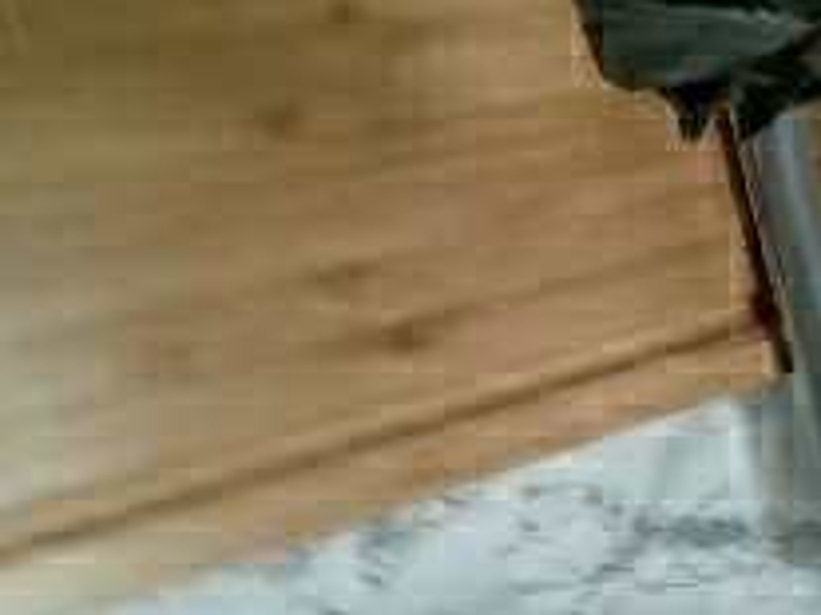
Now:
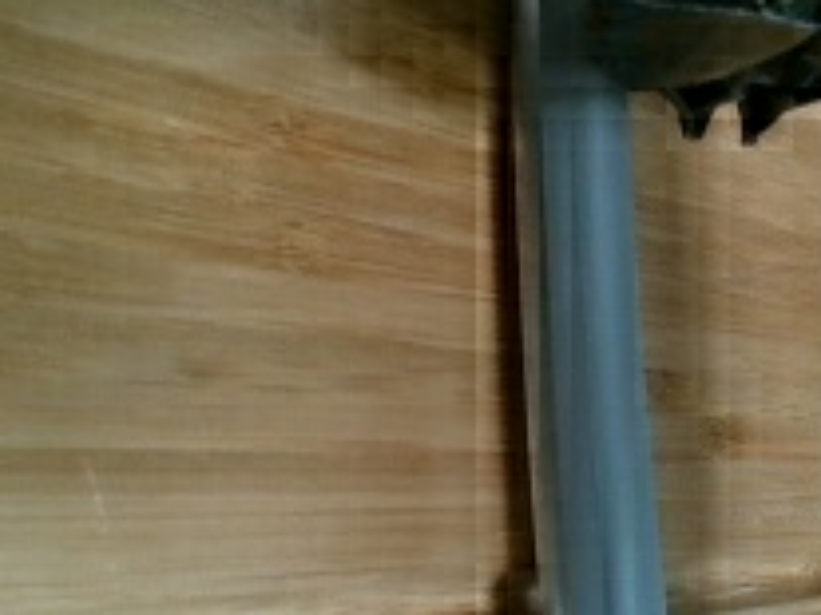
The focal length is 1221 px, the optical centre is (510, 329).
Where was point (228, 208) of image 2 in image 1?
[585, 149]
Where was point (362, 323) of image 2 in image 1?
[658, 184]
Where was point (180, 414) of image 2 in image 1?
[587, 252]
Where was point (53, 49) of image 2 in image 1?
[499, 104]
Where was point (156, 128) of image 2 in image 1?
[547, 123]
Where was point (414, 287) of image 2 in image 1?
[680, 157]
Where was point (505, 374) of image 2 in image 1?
[737, 187]
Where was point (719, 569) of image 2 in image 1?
out of view
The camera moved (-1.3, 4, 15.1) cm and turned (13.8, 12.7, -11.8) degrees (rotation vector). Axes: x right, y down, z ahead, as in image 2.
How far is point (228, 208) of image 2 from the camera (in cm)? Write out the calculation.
In image 1: (585, 149)
Lens distortion: small
Corrected for the turn = (585, 149) rotated by (-13.8, -12.7, 11.8) degrees = (319, 435)
Disparity in y = 435 - 208 = 227 px
Pixels from centre = 435 - 329 = 106 px
Depth = (focal length * move down - pixels from centre * move ahead) / disparity = (1221 * 4 - 106 * 15.1) / 227 = (4884 - 1600.6) / 227 = 3283.4 / 227 = 14.5 cm
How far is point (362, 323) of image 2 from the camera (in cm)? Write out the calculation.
In image 1: (658, 184)
Lens distortion: small
Corrected for the turn = (658, 184) rotated by (-13.8, -12.7, 11.8) degrees = (383, 484)
Disparity in y = 484 - 323 = 161 px
Pixels from centre = 484 - 329 = 155 px
Depth = (focal length * move down - pixels from centre * move ahead) / disparity = (1221 * 4 - 155 * 15.1) / 161 = (4884 - 2340.5) / 161 = 2543.5 / 161 = 15.8 cm
